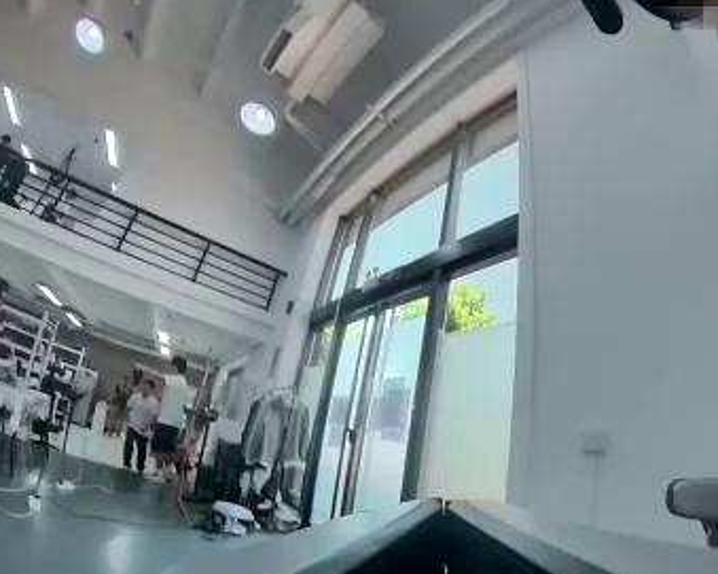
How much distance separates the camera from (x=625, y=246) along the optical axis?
1.05m

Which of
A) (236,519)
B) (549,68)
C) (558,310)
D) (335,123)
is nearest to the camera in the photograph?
(558,310)

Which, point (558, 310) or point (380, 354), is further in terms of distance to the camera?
point (380, 354)

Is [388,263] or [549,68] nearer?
[549,68]

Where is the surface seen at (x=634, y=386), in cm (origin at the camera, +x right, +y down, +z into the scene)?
(94.9, 32.2, 81.2)

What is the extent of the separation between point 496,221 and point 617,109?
1.16 metres

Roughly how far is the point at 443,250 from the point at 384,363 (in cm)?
110.5

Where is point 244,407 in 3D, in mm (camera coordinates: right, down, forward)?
(-1784, 1756, 4641)

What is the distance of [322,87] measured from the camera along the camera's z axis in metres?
4.25

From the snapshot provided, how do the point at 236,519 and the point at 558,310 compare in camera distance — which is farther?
the point at 236,519

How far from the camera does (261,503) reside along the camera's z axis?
2.81 meters

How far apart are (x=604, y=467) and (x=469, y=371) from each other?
1.15 meters

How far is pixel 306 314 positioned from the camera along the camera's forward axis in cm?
467.9

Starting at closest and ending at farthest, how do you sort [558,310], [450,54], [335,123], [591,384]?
[591,384] < [558,310] < [450,54] < [335,123]

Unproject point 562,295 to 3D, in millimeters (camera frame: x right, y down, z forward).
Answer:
(891, 12, 1236)

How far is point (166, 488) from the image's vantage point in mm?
3219

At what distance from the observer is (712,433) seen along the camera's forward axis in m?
0.52

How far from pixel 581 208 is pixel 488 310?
2.986 ft

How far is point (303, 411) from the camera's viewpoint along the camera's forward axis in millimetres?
3307

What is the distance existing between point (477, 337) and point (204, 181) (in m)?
5.41

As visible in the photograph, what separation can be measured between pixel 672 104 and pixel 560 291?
1183mm

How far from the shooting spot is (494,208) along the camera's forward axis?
7.900 ft

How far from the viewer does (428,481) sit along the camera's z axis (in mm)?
1781
